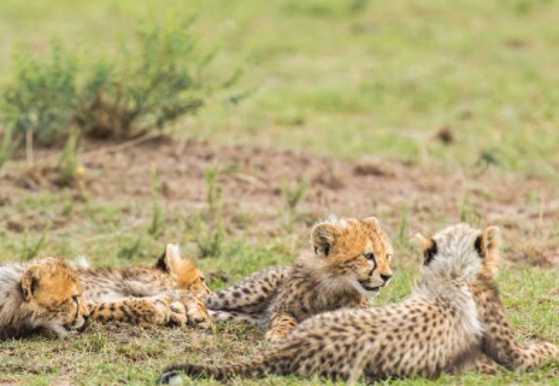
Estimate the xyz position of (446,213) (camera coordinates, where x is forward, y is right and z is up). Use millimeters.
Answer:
(18689, 1145, -142)

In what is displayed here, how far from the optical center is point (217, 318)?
571 inches

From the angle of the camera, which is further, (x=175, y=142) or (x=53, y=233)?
(x=175, y=142)

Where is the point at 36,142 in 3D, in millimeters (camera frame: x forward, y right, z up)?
(21030, -1888, 391)

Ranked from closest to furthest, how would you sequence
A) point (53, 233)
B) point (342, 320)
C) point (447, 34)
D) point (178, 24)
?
point (342, 320) < point (53, 233) < point (178, 24) < point (447, 34)

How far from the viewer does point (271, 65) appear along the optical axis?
28323 millimetres

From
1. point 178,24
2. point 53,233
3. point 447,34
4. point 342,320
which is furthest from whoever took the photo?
point 447,34

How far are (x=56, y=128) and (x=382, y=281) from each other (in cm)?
746

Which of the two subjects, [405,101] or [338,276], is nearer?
[338,276]

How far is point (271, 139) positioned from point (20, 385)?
36.4ft

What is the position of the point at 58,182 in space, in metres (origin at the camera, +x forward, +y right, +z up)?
(19.33, -1.57, 0.08)

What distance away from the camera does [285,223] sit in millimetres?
18130

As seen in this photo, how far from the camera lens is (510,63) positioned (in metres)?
27.9

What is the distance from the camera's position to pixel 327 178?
1992cm

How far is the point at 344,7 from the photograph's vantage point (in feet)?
107

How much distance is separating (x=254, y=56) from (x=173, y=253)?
13.5 metres

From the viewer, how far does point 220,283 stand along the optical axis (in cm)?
1605

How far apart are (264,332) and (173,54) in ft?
24.2

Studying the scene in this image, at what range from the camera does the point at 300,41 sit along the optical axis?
3001cm

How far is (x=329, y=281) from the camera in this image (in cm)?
1387

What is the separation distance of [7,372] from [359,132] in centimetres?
1130

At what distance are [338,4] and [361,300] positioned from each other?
738 inches

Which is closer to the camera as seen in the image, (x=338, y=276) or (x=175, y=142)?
(x=338, y=276)
